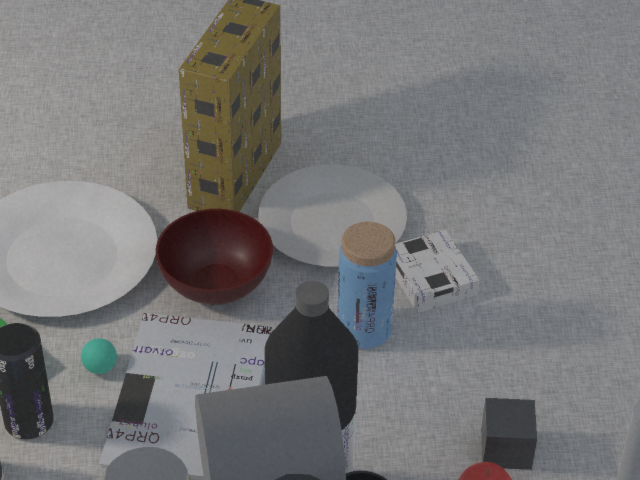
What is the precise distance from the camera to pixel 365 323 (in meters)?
1.743

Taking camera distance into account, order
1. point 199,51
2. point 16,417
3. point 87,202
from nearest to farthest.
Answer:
point 16,417 → point 199,51 → point 87,202

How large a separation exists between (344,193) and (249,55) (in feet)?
0.780

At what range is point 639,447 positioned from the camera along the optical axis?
139.2 cm

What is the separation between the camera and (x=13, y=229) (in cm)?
190.0

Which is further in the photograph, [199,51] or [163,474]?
[199,51]

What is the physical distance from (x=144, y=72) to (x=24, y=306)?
46.2cm

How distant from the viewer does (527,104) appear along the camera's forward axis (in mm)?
2093

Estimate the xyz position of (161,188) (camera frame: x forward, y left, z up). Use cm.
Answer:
(196.6, 19.8, 6.4)

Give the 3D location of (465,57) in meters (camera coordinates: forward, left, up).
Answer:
(2.163, -0.200, 0.251)

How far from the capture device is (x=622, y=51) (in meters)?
2.177

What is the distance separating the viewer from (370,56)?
2162 millimetres

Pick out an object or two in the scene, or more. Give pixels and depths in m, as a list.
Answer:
- bowl (214, 255): 1.874 m
- box (231, 104): 1.801 m

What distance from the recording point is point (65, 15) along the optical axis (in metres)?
2.221

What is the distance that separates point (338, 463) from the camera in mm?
1083

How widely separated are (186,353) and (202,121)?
275mm

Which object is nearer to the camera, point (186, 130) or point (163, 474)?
point (163, 474)

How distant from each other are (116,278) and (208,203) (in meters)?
0.157
